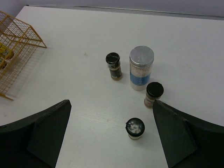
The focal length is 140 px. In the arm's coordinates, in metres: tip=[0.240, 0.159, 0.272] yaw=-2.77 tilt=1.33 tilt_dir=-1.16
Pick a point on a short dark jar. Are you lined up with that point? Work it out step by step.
Short dark jar: at (114, 65)
Going straight down, the gripper lands at: (125, 134)
Offset right in the picture ≈ -0.020 m
Offset up in the picture ≈ 0.173 m
Picture right, in the arm's axes = (cos(yaw), sin(yaw)) = (cos(-2.77), sin(-2.77)) = (-0.932, -0.363)
Picture up, in the arm's axes = (-sin(yaw), cos(yaw)) = (0.363, -0.932)
Move = offset right * picture right + offset up * picture up = -0.020 * (-0.932, -0.363) + 0.173 * (0.363, -0.932) = (0.081, -0.154) m
Target = tip + move = (0.240, 0.159) + (0.081, -0.154) = (0.321, 0.005) m
Length of the move = sqrt(0.081^2 + (-0.154)^2) = 0.174 m
Lined up (within 0.02 m)? 0.174 >= 0.02, so no
